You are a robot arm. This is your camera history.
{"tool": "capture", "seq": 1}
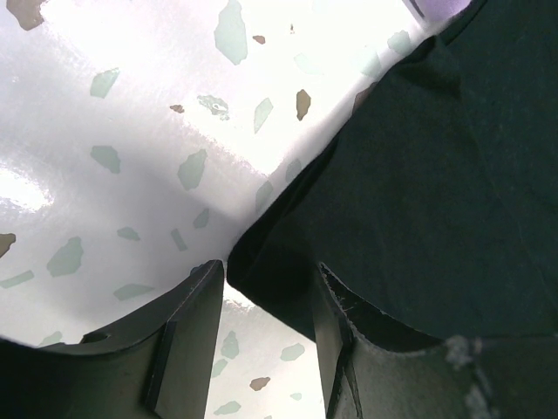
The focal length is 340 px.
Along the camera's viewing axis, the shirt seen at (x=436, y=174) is 184 mm out.
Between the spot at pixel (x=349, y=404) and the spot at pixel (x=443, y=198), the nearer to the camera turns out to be the spot at pixel (x=349, y=404).
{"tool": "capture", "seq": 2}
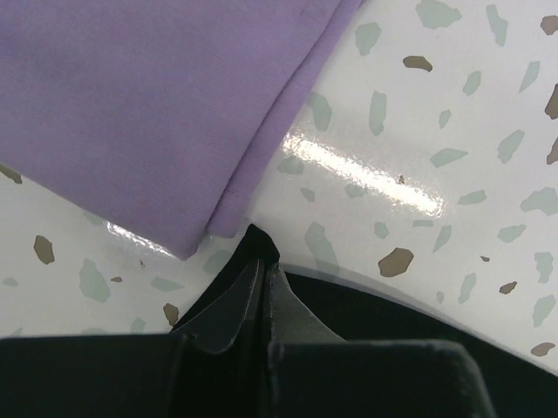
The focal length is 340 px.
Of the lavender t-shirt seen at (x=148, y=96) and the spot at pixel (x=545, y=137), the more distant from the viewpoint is the spot at pixel (x=545, y=137).
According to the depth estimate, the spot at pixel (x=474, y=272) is 178 mm from the camera.
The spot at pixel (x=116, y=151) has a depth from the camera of 125 mm.
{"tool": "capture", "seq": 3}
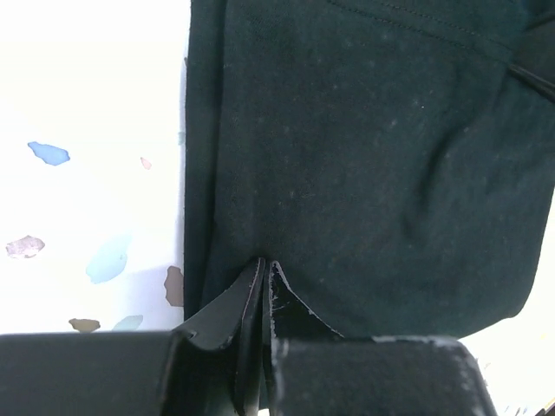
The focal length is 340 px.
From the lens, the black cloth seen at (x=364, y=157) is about 168 mm away.
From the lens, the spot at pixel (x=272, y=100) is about 139 mm away.
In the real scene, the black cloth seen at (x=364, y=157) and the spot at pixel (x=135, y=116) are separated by 106 mm, point to point.
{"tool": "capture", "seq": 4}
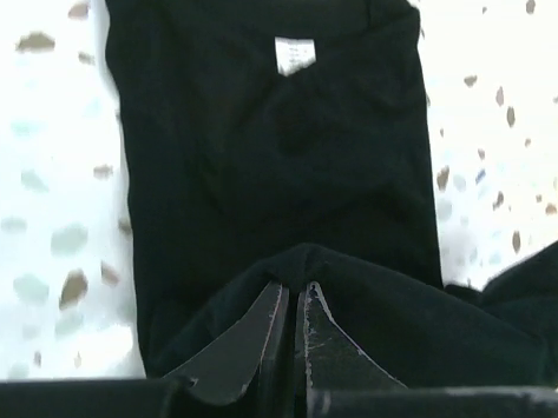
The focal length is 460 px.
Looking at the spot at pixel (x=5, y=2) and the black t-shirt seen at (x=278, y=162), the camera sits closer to the spot at pixel (x=5, y=2).
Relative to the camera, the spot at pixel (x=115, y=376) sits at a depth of 275 mm.
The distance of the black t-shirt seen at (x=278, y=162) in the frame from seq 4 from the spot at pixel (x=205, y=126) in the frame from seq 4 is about 51 mm.
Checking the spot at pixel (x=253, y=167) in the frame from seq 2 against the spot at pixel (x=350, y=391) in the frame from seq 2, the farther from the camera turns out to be the spot at pixel (x=253, y=167) in the frame from seq 2.
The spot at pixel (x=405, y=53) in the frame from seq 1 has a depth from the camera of 160 mm.
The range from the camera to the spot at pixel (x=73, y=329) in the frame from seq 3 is 121 mm.
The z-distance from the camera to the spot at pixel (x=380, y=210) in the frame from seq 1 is 176 mm.
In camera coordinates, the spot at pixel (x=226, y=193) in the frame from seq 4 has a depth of 289 mm.
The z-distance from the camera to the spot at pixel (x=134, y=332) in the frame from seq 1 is 74 mm.
